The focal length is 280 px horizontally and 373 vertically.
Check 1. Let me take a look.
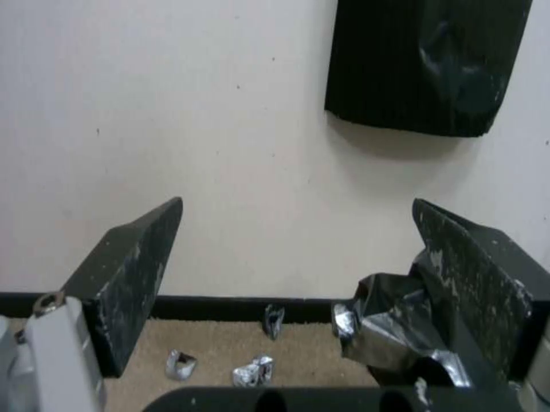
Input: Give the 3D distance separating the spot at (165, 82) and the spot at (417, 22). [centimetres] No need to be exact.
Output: Straight line: 42 cm.
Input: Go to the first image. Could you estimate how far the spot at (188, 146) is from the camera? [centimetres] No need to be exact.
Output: The depth is 53 cm.
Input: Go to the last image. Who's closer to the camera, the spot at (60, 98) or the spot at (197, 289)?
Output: The spot at (60, 98), it seems.
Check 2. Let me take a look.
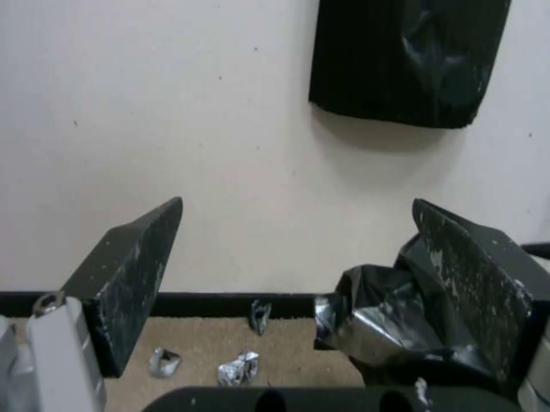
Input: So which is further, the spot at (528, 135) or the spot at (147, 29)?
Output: The spot at (528, 135) is the farther one.
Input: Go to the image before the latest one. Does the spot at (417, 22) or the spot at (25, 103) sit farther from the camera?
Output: The more distant is the spot at (25, 103).
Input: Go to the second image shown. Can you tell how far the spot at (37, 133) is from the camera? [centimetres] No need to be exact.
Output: Somewhere near 50 cm.
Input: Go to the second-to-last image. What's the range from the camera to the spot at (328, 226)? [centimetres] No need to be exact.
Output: 61 cm or so.
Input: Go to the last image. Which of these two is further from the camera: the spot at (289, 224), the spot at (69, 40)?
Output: It's the spot at (289, 224).
